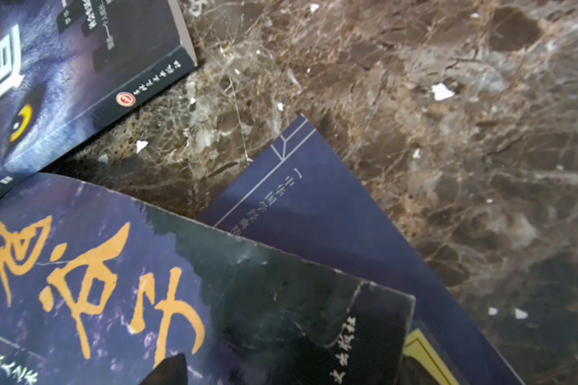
**Question:** If the picture were gradually cropped from its right side, which of the navy blue book at (297,202) or the black-covered book at (71,43) would survive longer?
**Answer:** the black-covered book

**Question:** Turning the photo upside down by spinning it 180 degrees, on which side would the black-covered book at (71,43) appear, left or right?
**Answer:** right

